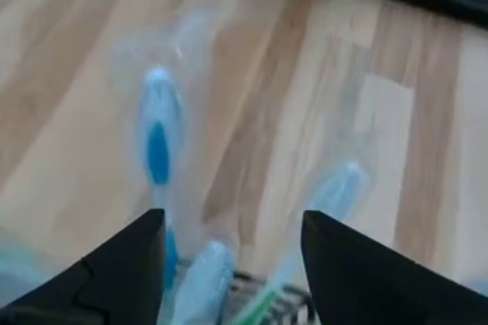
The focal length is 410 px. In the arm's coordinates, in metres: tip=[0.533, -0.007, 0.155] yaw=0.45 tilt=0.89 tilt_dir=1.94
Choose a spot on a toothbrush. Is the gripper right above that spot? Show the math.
Toothbrush: pixel (210, 267)
Spot straight below the gripper: (210, 272)
Offset right in the picture ≈ 0.000 m
Offset up in the picture ≈ 0.002 m
Picture right, in the arm's axes = (cos(yaw), sin(yaw)) = (cos(0.45), sin(0.45)) = (0.900, 0.435)
Picture up, in the arm's axes = (-sin(yaw), cos(yaw)) = (-0.435, 0.900)
Move = offset right × picture right + offset up × picture up = 0.000 × (0.900, 0.435) + 0.002 × (-0.435, 0.900) = (-0.001, 0.002) m
Target = tip + move = (0.533, -0.007) + (-0.001, 0.002) = (0.532, -0.005) m
Distance to move = √((-0.001)² + 0.002²) = 0.002 m
Lined up (within 0.02 m)? 0.002 < 0.02, so yes
